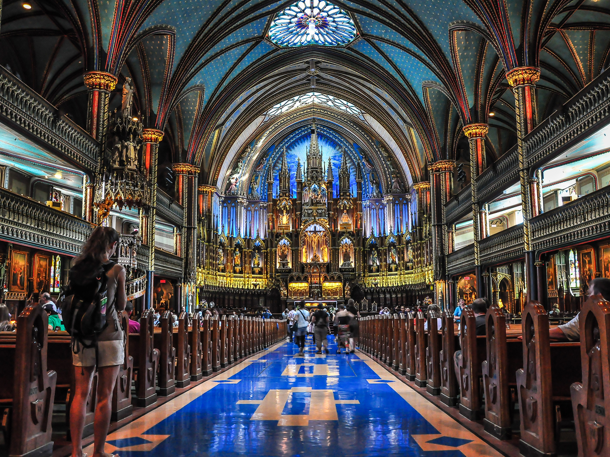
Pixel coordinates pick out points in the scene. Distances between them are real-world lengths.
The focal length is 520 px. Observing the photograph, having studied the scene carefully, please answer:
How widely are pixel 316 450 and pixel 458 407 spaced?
8.37ft

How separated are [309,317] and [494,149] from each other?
18492 millimetres

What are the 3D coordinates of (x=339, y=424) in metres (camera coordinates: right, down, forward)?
(0.35, 2.00, 5.33)

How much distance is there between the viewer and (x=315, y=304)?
34.8 meters

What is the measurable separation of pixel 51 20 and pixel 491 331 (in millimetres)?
19836

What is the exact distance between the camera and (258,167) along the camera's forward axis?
38.7m

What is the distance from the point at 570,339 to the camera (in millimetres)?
4359

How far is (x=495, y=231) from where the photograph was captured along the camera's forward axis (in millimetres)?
31352

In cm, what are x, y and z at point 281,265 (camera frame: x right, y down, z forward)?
(-167, 259, 3649)

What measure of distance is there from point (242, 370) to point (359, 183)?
92.9ft

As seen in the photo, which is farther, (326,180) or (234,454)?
(326,180)

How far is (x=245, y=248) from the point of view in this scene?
36.3m

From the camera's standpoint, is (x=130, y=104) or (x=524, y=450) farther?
(x=130, y=104)

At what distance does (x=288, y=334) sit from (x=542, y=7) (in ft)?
56.6

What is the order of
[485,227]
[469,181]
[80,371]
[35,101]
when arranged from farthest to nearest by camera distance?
[469,181], [485,227], [35,101], [80,371]

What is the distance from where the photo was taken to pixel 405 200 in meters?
36.3

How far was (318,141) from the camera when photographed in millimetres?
40430

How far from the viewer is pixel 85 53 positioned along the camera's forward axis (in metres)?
16.7

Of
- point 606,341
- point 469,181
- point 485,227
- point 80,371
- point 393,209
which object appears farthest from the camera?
point 393,209

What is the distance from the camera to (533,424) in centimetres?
403

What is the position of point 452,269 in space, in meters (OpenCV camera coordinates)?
(7.39, 2.07, 26.17)

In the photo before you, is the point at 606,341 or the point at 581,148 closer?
the point at 606,341

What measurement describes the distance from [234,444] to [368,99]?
98.9ft
